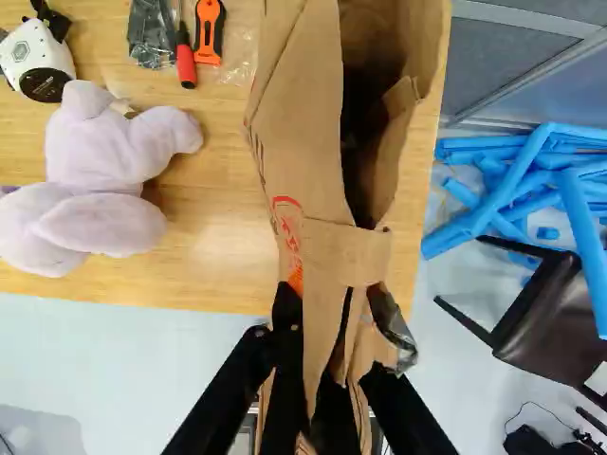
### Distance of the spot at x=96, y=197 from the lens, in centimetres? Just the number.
28.9

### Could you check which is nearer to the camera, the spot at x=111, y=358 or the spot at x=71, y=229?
spot at x=71, y=229

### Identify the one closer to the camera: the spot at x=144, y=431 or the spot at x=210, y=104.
spot at x=210, y=104

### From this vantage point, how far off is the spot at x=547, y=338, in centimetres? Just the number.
77.2

